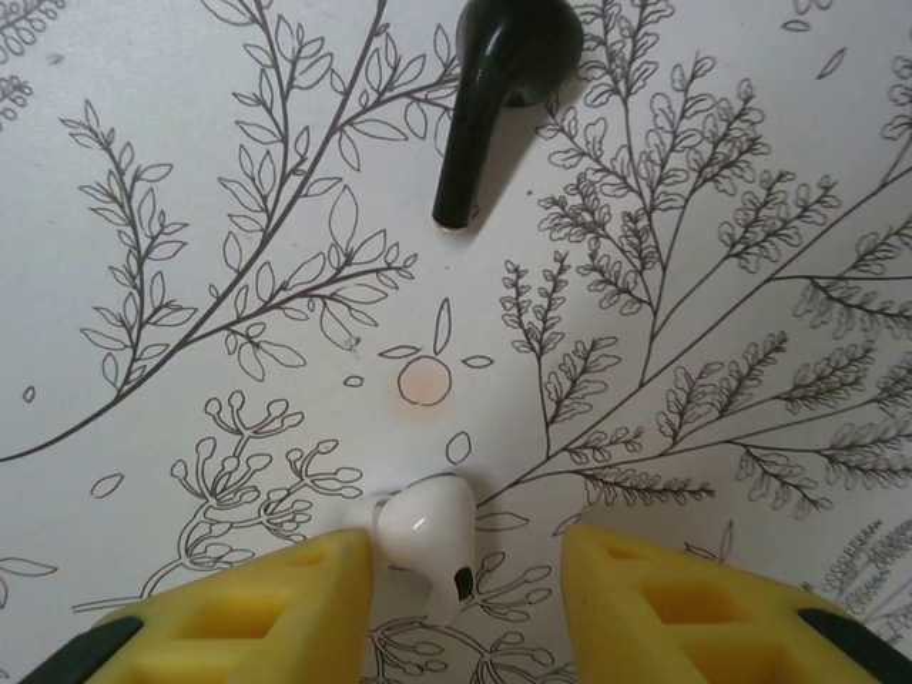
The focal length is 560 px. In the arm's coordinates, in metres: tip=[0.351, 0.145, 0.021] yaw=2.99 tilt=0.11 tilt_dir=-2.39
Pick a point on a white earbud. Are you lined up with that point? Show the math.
White earbud: at (428, 539)
Where the gripper would land: (467, 553)
Gap right in the image ≈ -0.006 m
Gap up in the image ≈ 0.004 m
Image right, in the arm's axes = (cos(yaw), sin(yaw)) = (cos(2.99), sin(2.99)) = (-0.989, 0.151)
Image up, in the arm's axes = (-sin(yaw), cos(yaw)) = (-0.151, -0.989)
Move = gap right × image right + gap up × image up = -0.006 × (-0.989, 0.151) + 0.004 × (-0.151, -0.989) = (0.005, -0.005) m
Target = tip + move = (0.351, 0.145) + (0.005, -0.005) = (0.356, 0.140) m
Distance to move = √(0.005² + (-0.005)²) = 0.007 m
Lined up (within 0.02 m)? 0.007 < 0.02, so yes
